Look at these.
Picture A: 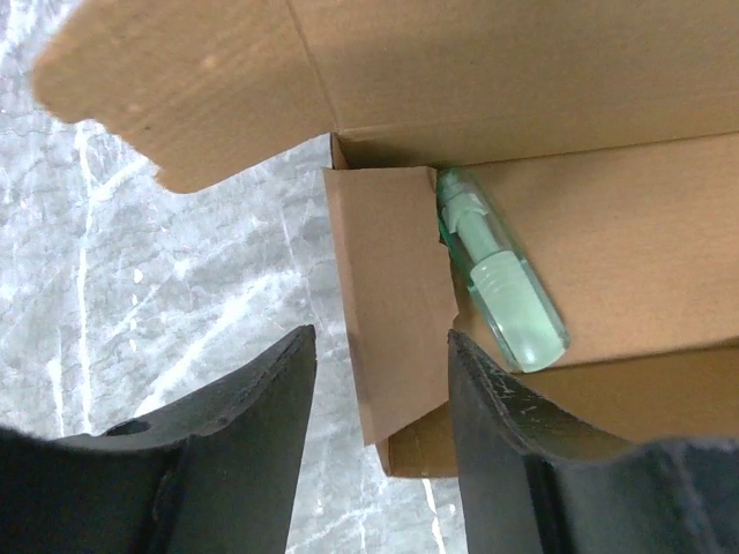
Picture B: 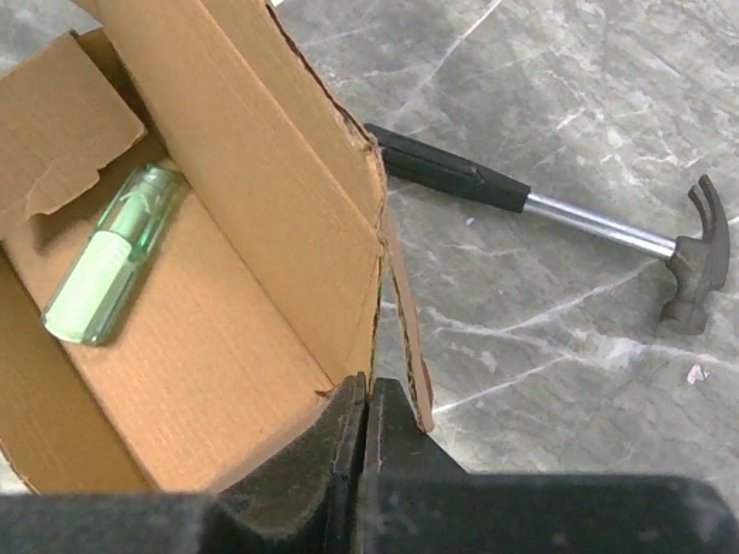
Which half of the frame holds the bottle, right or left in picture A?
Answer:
Right
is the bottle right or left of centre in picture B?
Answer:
Left
